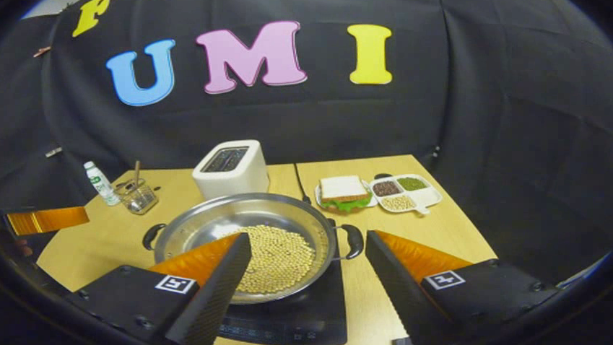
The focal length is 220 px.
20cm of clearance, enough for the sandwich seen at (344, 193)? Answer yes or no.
Yes.
